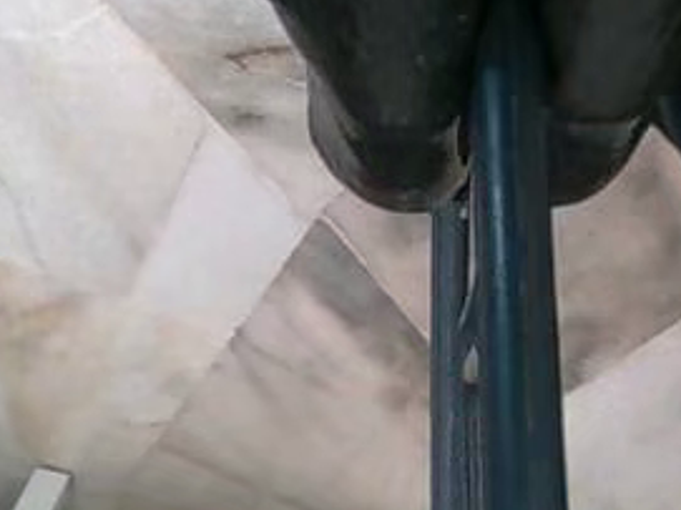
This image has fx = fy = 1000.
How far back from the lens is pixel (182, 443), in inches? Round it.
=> 43 in
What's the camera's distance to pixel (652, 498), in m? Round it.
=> 1.06 m
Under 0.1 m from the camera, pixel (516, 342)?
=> yes
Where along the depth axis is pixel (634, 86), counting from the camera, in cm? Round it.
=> 7 cm
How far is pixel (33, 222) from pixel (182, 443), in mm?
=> 297 mm
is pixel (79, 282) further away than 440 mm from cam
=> yes
